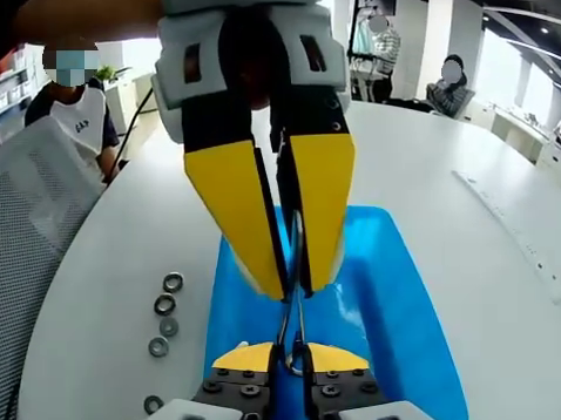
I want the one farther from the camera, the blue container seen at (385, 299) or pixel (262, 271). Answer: The blue container seen at (385, 299)
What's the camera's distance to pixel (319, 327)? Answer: Approximately 15.6 cm
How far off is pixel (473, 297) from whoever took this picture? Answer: Approximately 16.7 cm
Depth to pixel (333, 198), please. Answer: Approximately 7.1 cm
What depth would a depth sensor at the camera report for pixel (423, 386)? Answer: Approximately 9.5 cm
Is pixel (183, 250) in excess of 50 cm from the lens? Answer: Nope
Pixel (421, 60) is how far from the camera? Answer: Approximately 320.0 cm
